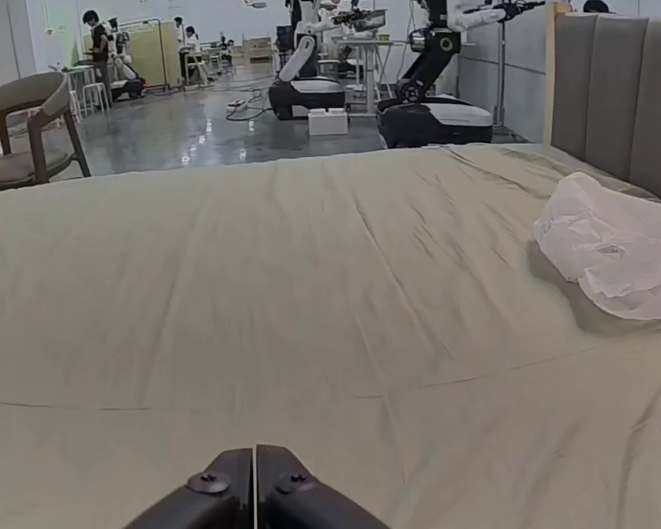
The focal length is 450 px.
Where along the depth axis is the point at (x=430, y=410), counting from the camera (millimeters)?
355 millimeters
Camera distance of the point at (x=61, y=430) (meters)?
0.313 meters
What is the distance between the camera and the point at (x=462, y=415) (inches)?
13.7 inches
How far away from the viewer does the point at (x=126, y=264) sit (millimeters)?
574 millimeters
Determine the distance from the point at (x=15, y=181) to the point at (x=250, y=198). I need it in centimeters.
99.8 centimeters
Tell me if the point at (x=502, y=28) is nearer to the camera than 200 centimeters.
no
